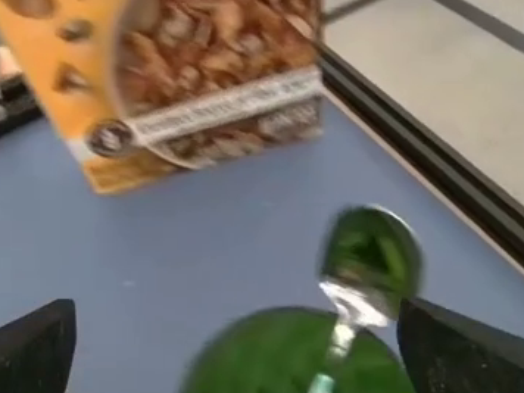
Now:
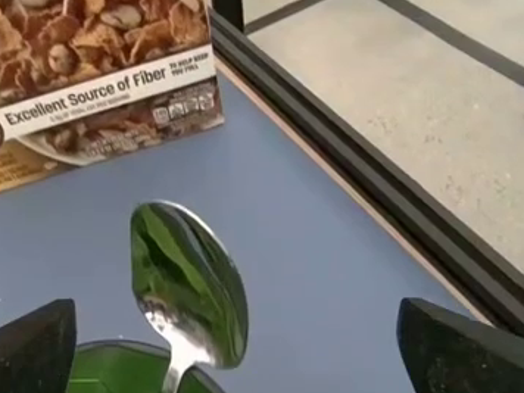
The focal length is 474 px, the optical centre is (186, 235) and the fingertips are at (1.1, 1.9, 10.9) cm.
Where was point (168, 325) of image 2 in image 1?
[351, 294]
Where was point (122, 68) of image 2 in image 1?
[240, 86]
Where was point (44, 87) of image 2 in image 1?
[173, 101]
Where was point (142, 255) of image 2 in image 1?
[351, 244]
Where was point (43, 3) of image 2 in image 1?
[185, 34]
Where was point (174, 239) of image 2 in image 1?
[386, 233]
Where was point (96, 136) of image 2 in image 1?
[210, 143]
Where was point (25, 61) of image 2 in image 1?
[161, 80]
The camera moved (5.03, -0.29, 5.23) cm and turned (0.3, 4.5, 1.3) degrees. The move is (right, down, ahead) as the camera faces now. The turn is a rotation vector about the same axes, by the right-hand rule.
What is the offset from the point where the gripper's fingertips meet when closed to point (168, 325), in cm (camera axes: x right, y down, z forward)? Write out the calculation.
Match in image 1: (351, 294)
Lens distortion: small
Corrected for the turn = (351, 294) rotated by (-0.3, -4.5, -1.3) degrees = (312, 292)
Parallax in x = 312 - 168 = 144 px
Pixels from centre = 312 - 186 = 126 px
Depth = (focal length * move right - pixels from centre * move ahead) / parallax = (474 * 5.03 - 126 * 5.23) / 144 = (2384.22 - 658.98) / 144 = 1725.24 / 144 = 12.0 cm
Right of the camera = (x - centre x) * depth / focal length = (168 - 186) * 12.0 / 474 = -0.5 cm
Down from the camera = (y - centre y) * depth / focal length = (325 - 235) * 12.0 / 474 = 2.3 cm
Offset = (right, down, depth) - fingertips = (-0.5, 2.3, 12.0) - (1.1, 1.9, 10.9) = (-1.6, 0.4, 1.1) cm
Between the fingers? maybe
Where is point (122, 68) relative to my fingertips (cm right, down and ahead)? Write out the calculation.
Match in image 1: (240, 86)
Lens distortion: small
Corrected for the turn = (240, 86) rotated by (-0.3, -4.5, -1.3) degrees = (199, 89)
Parallax in x = 199 - 122 = 77 px
Pixels from centre = 199 - 186 = 13 px
Depth = (focal length * move right - pixels from centre * move ahead) / parallax = (474 * 5.03 - 13 * 5.23) / 77 = (2384.22 - 67.99) / 77 = 2316.23 / 77 = 30.1 cm
Right of the camera = (x - centre x) * depth / focal length = (122 - 186) * 30.1 / 474 = -4.1 cm
Down from the camera = (y - centre y) * depth / focal length = (68 - 235) * 30.1 / 474 = -10.6 cm
Offset = (right, down, depth) - fingertips = (-4.1, -10.6, 30.1) - (1.1, 1.9, 10.9) = (-5.2, -12.5, 19.2) cm
Between the fingers? no
